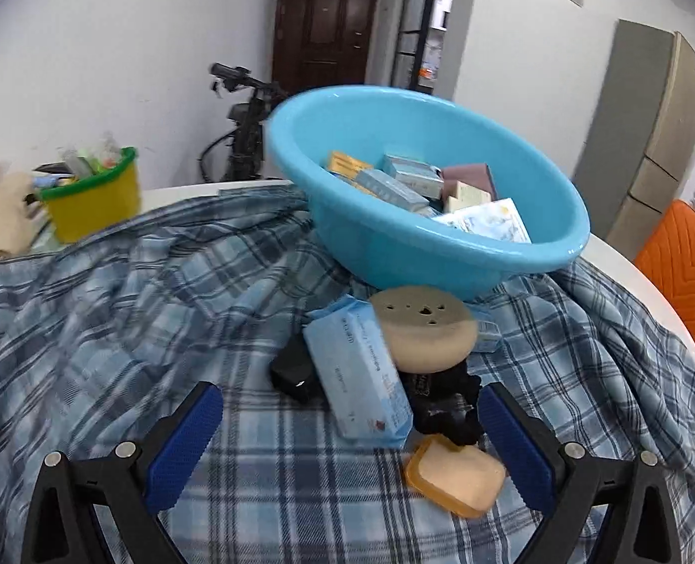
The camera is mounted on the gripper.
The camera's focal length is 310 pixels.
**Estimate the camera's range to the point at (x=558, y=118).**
about 124.3 cm

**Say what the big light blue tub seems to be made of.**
Smooth plastic

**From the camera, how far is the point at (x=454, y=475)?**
about 14.4 cm

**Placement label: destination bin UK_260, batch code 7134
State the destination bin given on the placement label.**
The destination bin is UK_260.

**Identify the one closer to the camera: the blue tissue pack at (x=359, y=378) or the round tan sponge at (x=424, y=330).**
the blue tissue pack

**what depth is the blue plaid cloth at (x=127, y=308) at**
about 20.8 cm

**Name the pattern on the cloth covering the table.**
The cloth has a plaid pattern.

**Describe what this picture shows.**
Two gripper fingers reach toward a few small items on a cloth-covered table, with a large tub of boxes and a smaller yellow container behind them.

